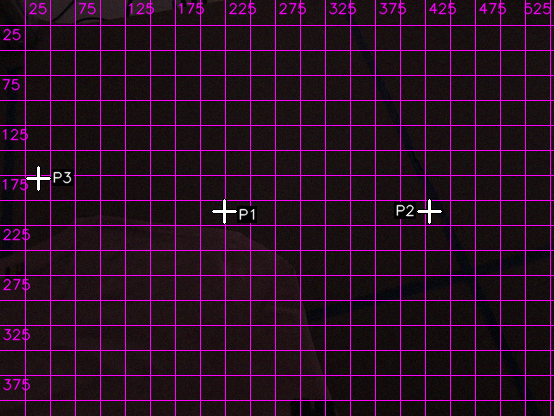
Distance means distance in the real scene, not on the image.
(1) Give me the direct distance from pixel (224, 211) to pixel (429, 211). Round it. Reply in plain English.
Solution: About 8 in apart.
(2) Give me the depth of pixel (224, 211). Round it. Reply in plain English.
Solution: 15 in from the camera.
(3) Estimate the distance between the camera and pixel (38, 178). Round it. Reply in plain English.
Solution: Close to 15 in.
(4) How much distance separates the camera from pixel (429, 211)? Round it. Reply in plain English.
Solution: 15 in or so.
